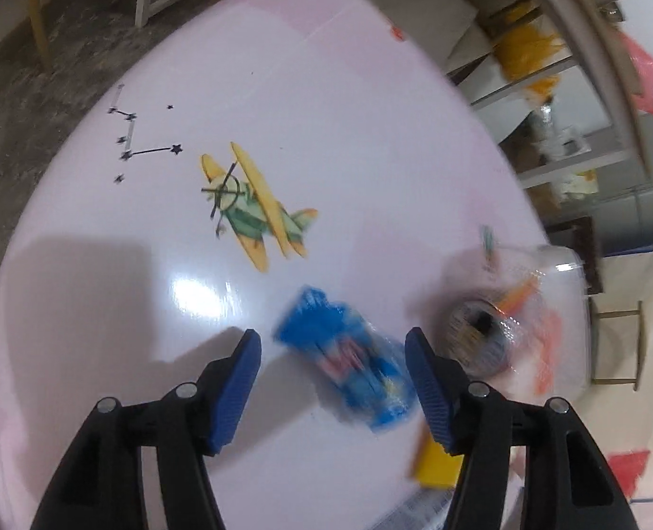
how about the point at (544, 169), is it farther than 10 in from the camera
Yes
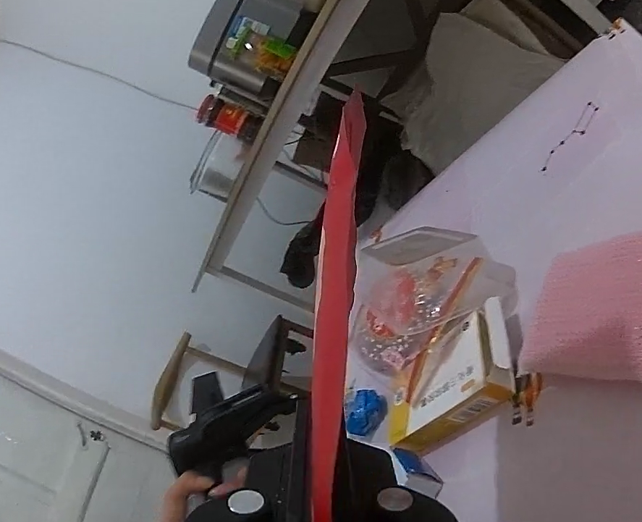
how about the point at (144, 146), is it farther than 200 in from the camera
No
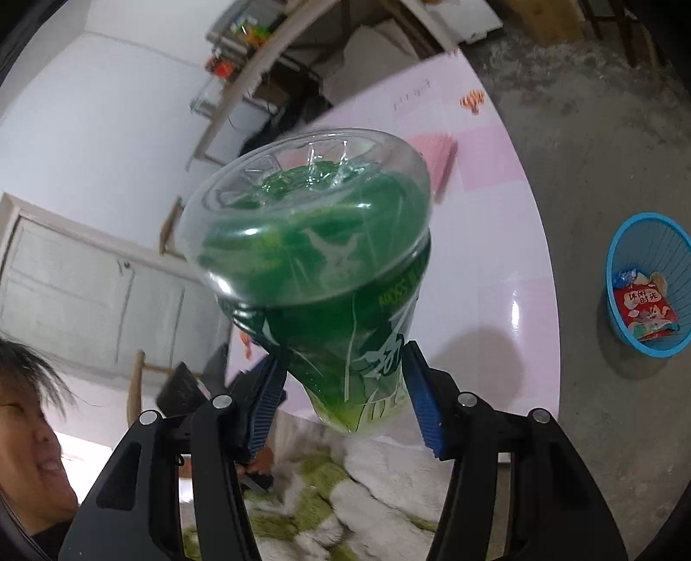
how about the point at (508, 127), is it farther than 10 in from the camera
Yes
